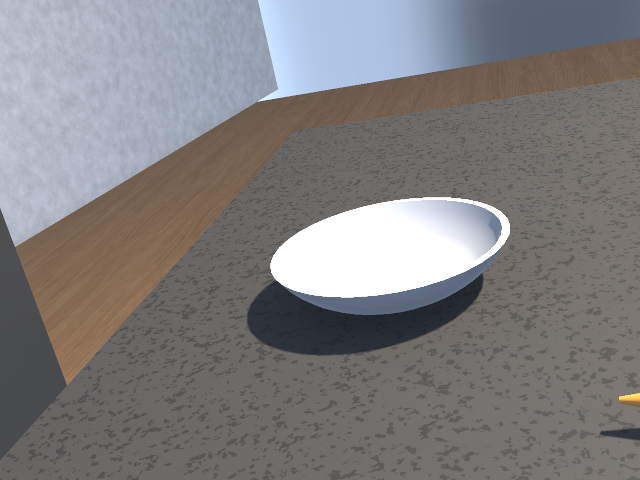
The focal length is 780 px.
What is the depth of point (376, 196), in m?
0.422
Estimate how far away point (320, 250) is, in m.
0.334
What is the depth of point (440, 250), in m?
0.325
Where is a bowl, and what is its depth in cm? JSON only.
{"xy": [391, 254], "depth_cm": 33.3}
